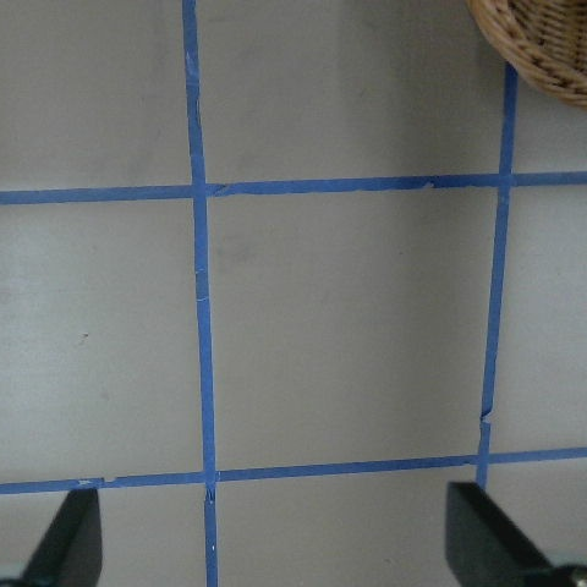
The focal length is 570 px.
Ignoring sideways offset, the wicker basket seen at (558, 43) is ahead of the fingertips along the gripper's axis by 264 millimetres.
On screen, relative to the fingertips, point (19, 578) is lower.
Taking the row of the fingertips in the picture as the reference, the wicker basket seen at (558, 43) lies above it.
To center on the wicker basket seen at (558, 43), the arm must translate right.
